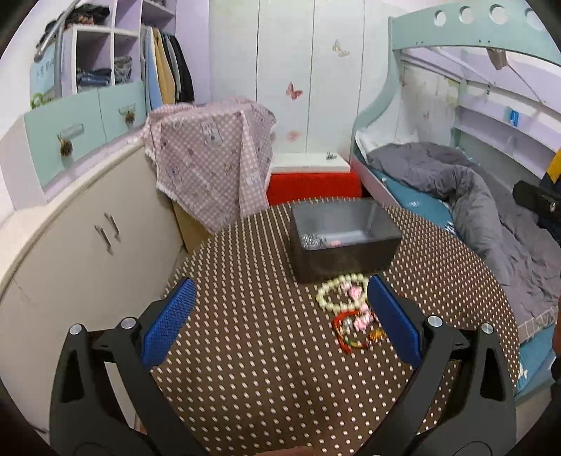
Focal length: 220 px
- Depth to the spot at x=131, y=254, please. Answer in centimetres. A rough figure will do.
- 69cm
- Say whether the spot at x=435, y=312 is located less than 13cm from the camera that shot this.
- no
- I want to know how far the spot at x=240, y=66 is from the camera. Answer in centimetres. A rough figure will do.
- 124cm
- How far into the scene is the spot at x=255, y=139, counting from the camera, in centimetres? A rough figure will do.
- 111cm
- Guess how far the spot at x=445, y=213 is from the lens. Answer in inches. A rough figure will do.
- 36in
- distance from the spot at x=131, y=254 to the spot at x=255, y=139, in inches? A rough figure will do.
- 33in
